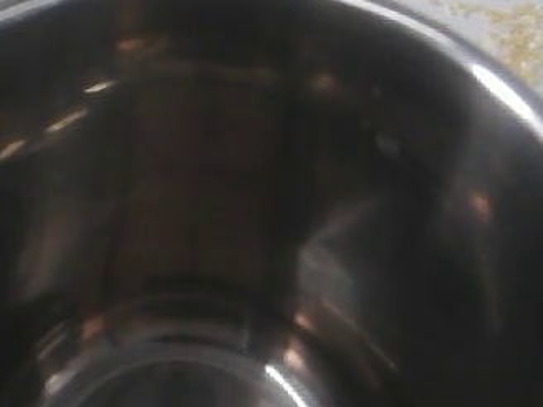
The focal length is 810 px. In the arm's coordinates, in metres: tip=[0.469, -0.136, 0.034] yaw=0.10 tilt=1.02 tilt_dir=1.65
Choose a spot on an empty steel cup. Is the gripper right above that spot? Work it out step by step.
Empty steel cup: pixel (207, 272)
Going straight down, the gripper lands at: (176, 394)
Gap right in the picture ≈ 0.005 m
Gap up in the picture ≈ 0.016 m
Picture right, in the arm's axes = (cos(yaw), sin(yaw)) = (cos(0.10), sin(0.10)) = (0.995, 0.100)
Picture up, in the arm's axes = (-sin(yaw), cos(yaw)) = (-0.100, 0.995)
Move = gap right × picture right + gap up × picture up = 0.005 × (0.995, 0.100) + 0.016 × (-0.100, 0.995) = (0.003, 0.016) m
Goal = tip + move = (0.469, -0.136) + (0.003, 0.016) = (0.472, -0.120) m
Length of the move = √(0.003² + 0.016²) = 0.016 m
Lined up (within 0.02 m)? 0.016 < 0.02, so yes
